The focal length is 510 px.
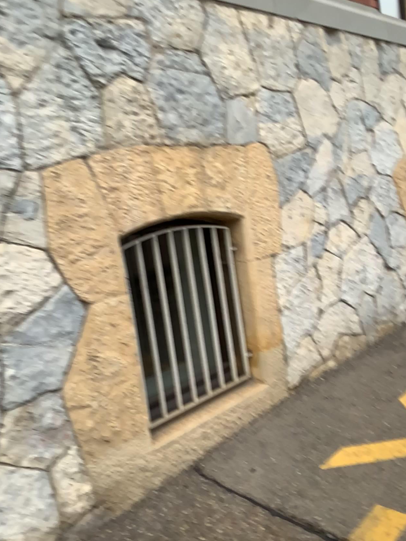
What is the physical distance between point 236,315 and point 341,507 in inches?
47.6

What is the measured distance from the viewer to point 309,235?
11.0 feet

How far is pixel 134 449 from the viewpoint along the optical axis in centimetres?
236

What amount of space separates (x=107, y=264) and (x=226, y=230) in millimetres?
890

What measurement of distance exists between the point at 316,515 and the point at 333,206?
6.93 ft

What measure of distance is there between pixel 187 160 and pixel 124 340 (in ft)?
3.19

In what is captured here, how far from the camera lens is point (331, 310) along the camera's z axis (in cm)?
354

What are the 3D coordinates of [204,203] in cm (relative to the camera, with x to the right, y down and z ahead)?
(1, -35, 270)

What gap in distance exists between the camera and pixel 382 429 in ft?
8.59

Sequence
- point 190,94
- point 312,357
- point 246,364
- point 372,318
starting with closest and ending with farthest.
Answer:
point 190,94
point 246,364
point 312,357
point 372,318

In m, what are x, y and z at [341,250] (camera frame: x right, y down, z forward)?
(0.98, -0.15, 3.63)

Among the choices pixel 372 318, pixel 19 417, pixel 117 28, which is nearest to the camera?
pixel 19 417

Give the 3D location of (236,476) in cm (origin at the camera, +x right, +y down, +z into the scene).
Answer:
(15, 94, 239)

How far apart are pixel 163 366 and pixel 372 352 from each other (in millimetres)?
1804

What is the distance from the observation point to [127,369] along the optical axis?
233cm

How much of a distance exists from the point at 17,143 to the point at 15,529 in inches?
57.8

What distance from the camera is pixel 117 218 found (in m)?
2.30

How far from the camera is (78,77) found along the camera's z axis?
2160 millimetres

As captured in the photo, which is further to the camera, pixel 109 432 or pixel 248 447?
pixel 248 447

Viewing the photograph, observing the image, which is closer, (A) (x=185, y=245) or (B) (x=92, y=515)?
(B) (x=92, y=515)

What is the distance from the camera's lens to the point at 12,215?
1.95 m

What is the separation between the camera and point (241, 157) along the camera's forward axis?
288 centimetres

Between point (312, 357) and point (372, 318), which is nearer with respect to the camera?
point (312, 357)
